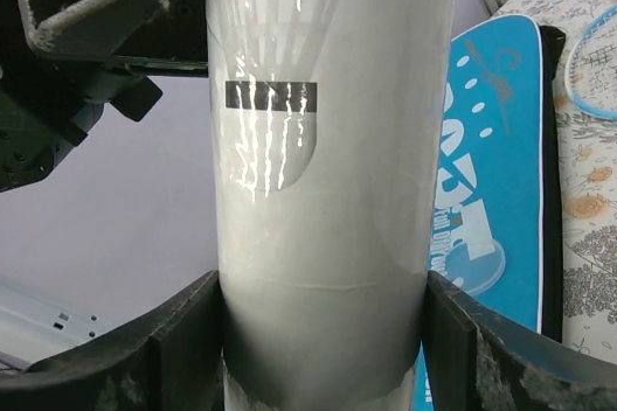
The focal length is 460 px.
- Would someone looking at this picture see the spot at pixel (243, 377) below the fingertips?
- Yes.
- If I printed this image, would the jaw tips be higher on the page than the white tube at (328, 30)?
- No.
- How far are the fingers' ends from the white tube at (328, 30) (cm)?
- My estimate: 8.2 cm.
